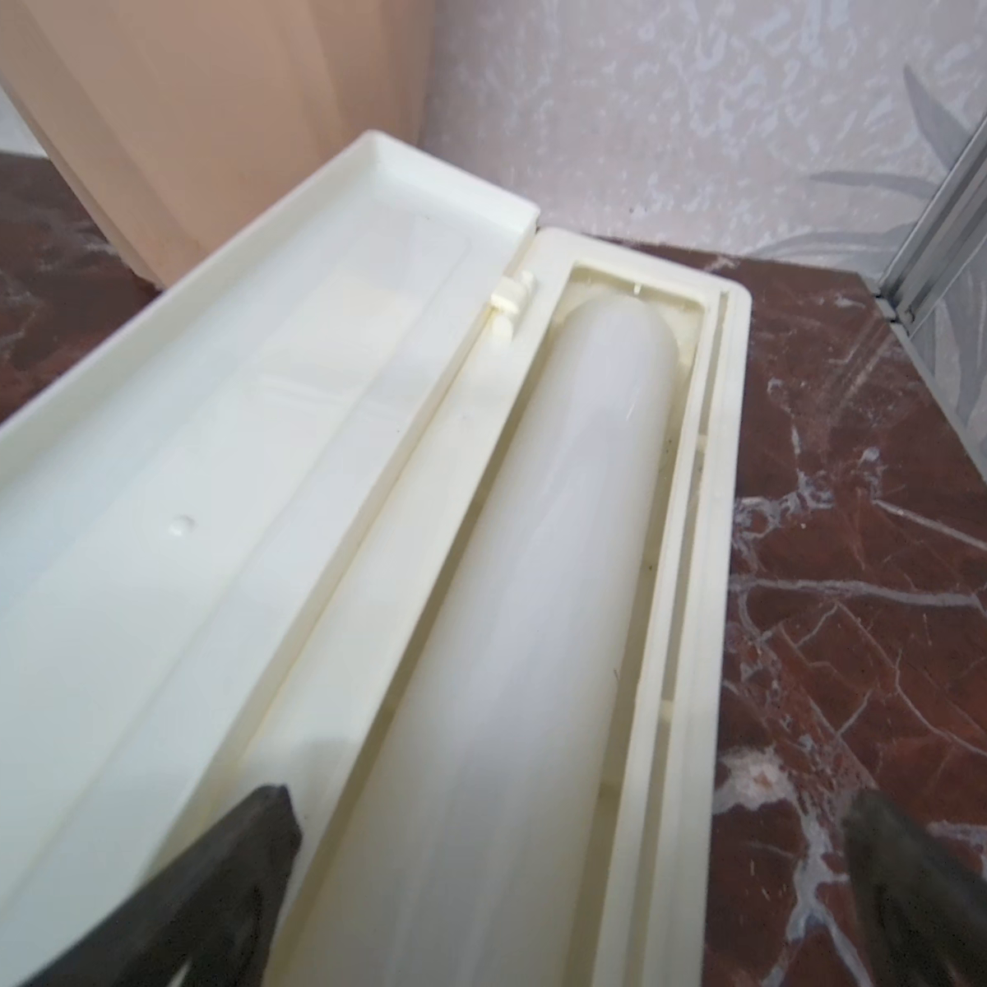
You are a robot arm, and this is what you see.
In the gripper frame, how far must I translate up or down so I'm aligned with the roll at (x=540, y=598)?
Up: 0.3 inches
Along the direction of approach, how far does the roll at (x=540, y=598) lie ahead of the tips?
1.8 inches
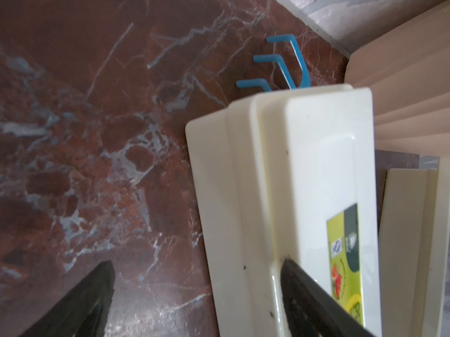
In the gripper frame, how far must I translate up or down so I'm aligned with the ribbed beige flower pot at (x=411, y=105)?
Up: 1.4 inches
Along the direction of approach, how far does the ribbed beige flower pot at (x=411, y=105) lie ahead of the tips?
6.7 inches
